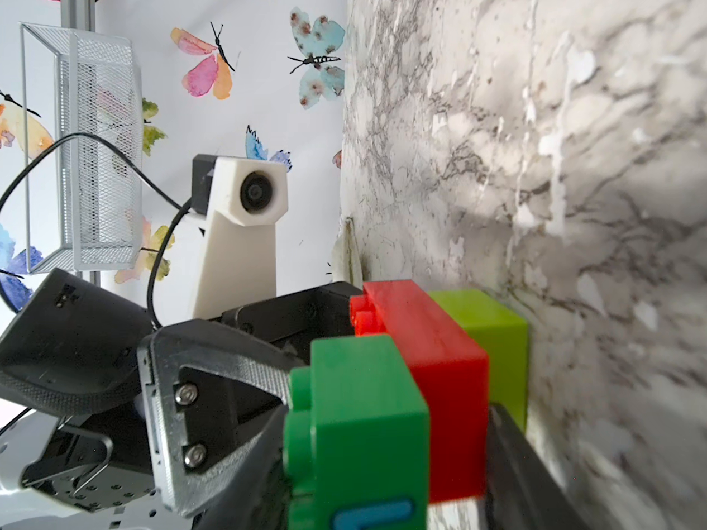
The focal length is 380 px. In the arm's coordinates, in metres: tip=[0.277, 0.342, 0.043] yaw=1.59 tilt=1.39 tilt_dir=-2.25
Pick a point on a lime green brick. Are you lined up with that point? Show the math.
Lime green brick: at (496, 327)
Spot straight below the gripper: (523, 420)
Error right in the picture ~ 0.007 m (measured in the arm's xy plane; from this camera angle, the point appears left of the landing spot)
Error up in the picture ~ 0.024 m
Picture right, in the arm's axes = (cos(yaw), sin(yaw)) = (cos(1.59), sin(1.59)) = (-0.019, 1.000)
Picture up, in the arm's axes = (-sin(yaw), cos(yaw)) = (-1.000, -0.019)
Move = error right * picture right + error up * picture up = 0.007 * (-0.019, 1.000) + 0.024 * (-1.000, -0.019) = (-0.024, 0.007) m
Target = tip + move = (0.277, 0.342) + (-0.024, 0.007) = (0.253, 0.349) m
Distance to move = sqrt((-0.024)**2 + 0.007**2) = 0.025 m
Lined up (within 0.02 m)? 0.025 >= 0.02, so no
